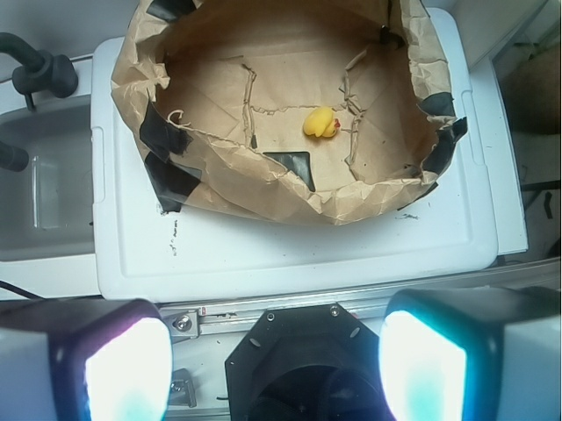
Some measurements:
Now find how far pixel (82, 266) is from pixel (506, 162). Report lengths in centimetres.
~45.8 centimetres
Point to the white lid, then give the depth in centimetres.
(290, 250), 28.3 centimetres
